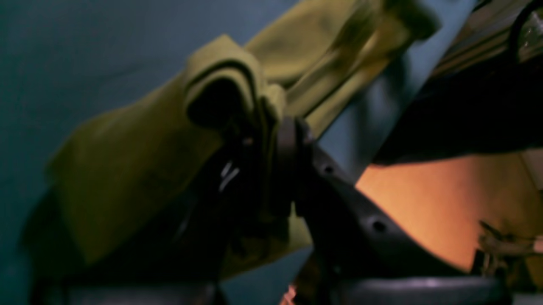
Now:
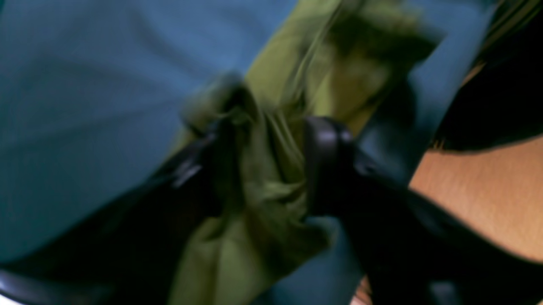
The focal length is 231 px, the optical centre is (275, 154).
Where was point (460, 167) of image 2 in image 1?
[375, 174]
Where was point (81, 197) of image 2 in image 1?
[135, 36]
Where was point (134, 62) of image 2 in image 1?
out of view
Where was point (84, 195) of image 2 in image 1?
[140, 35]
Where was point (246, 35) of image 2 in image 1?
out of view
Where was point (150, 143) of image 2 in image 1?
[215, 16]
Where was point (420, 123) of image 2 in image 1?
[408, 88]
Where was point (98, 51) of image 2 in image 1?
out of view
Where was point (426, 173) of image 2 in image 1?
hidden
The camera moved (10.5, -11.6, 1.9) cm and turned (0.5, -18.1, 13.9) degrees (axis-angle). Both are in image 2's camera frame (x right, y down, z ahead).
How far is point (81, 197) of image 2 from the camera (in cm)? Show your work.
Match in image 1: (135, 36)
Lens distortion: small
Corrected for the turn = (135, 36) rotated by (-0.5, 18.1, -13.9) degrees = (201, 78)
Disparity in x = 201 - 81 = 120 px
Pixels from centre = 201 - 275 = -74 px
Depth = (focal length * move right - pixels from centre * move ahead) / disparity = (231 * 10.5 - (-74) * 1.9) / 120 = (2425.5 - (-140.6)) / 120 = 2566.1 / 120 = 21.4 cm
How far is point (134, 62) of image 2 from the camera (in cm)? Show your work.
Match in image 1: out of view, so can't triangulate
Estimated depth ~ 24.8 cm
